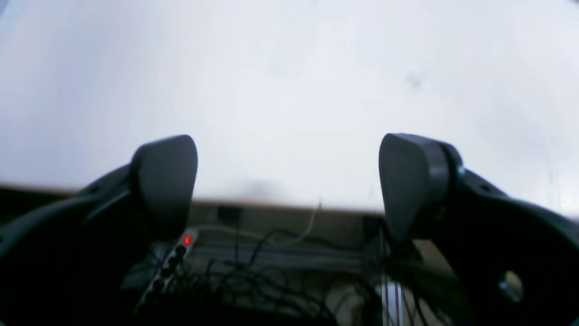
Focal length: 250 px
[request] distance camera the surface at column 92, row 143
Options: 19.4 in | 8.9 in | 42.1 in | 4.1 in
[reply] 8.9 in
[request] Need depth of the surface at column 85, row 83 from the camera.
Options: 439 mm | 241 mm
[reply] 241 mm
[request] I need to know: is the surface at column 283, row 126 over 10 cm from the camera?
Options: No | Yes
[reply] Yes
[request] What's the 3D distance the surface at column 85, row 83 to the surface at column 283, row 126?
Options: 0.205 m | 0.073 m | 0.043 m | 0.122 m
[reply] 0.205 m
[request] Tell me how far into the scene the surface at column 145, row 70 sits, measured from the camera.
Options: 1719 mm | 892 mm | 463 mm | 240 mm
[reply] 240 mm
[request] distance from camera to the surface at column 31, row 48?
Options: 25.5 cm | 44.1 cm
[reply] 25.5 cm
